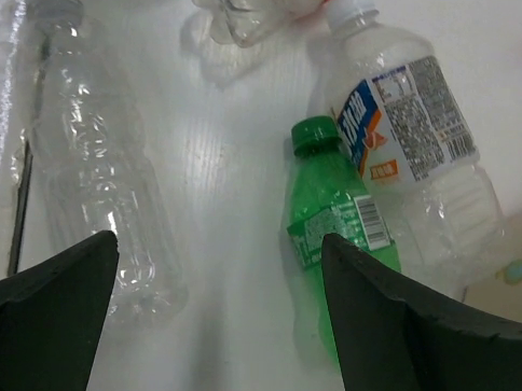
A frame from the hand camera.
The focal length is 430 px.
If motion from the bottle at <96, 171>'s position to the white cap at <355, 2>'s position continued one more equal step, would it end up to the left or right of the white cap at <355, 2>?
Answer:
right
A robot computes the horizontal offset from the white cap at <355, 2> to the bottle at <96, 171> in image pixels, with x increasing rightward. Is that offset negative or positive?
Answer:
negative
